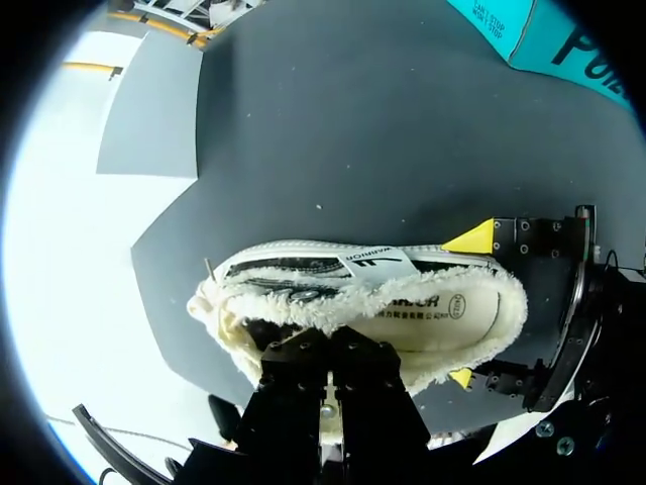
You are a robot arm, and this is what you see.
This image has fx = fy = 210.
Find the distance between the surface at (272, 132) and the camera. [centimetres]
~18.1 cm
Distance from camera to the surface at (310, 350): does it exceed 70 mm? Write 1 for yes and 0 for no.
1
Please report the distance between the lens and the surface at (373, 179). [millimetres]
~153 mm
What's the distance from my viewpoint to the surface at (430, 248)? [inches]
~4.9 in
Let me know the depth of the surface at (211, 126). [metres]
~0.214 m
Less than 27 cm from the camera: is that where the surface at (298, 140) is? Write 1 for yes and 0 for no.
1
